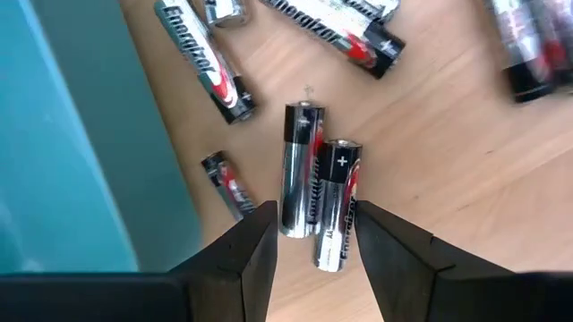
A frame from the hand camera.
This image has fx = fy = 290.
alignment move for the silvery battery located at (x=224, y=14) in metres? 0.032 to the left and 0.069 up
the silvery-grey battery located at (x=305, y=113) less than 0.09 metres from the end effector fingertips Yes.
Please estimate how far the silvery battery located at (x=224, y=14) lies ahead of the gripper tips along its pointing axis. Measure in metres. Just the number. 0.011
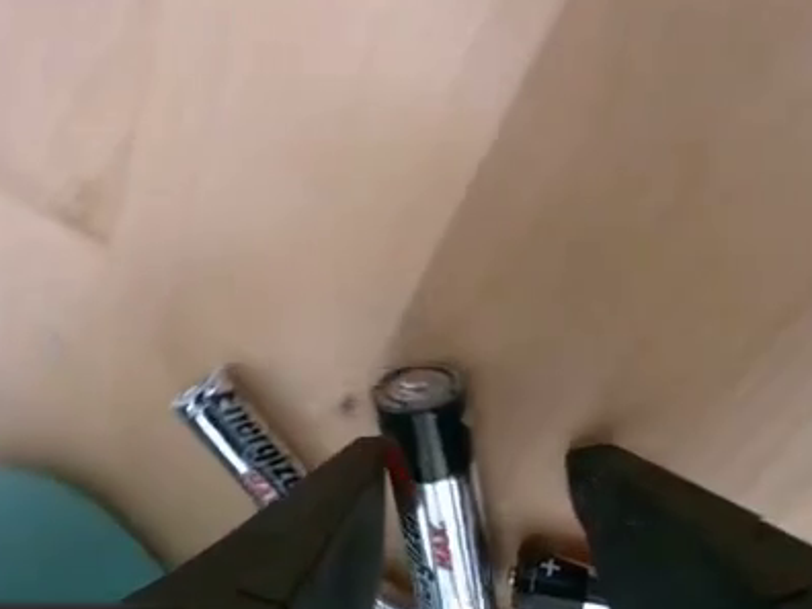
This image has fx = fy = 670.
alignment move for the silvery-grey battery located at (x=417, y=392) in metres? 0.013 to the left and 0.018 up
